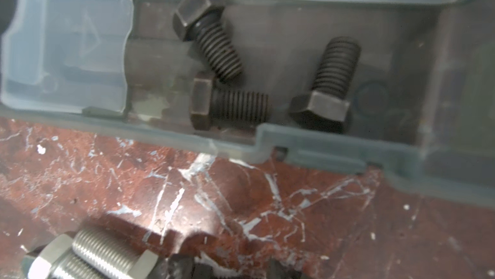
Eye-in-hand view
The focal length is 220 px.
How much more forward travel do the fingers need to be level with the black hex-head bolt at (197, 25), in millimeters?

41 millimetres

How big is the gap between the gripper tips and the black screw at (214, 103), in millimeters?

67 millimetres

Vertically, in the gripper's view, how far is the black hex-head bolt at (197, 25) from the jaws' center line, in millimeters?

up by 88 millimetres

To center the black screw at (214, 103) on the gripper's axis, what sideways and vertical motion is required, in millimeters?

left by 4 millimetres, up by 61 millimetres

